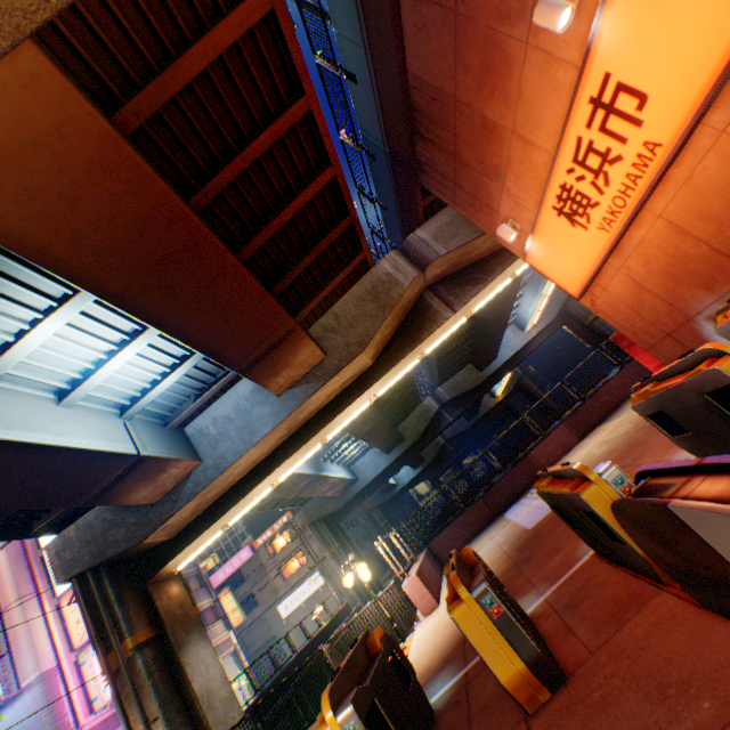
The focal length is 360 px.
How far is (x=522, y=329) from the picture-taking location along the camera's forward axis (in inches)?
1292

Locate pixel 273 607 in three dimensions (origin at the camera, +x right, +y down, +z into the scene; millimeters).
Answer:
(-10542, 27828, 41906)

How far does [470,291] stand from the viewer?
13.5m

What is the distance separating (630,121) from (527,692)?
685 cm

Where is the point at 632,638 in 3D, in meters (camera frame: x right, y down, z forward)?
(2.31, 2.36, 3.15)

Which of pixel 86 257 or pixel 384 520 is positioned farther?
pixel 384 520

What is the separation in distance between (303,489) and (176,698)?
494 inches

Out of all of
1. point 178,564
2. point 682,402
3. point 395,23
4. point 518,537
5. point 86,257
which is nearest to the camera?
point 682,402

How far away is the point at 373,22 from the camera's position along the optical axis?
795cm

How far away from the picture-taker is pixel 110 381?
948 cm

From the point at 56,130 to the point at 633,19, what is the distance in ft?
22.4

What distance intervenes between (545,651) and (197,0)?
31.7 ft

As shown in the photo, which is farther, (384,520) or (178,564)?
(384,520)

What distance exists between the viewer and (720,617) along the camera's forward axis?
265 centimetres

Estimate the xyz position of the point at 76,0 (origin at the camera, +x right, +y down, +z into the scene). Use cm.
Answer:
(-252, -319, 319)

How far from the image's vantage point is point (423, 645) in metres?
7.53

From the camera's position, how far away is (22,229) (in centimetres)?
477

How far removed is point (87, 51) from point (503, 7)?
19.9ft

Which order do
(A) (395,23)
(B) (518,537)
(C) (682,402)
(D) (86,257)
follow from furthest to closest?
1. (B) (518,537)
2. (A) (395,23)
3. (D) (86,257)
4. (C) (682,402)

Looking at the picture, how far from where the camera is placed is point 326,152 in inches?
340

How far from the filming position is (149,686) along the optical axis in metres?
10.9

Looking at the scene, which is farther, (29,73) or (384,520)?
(384,520)

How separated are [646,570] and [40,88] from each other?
26.5 ft
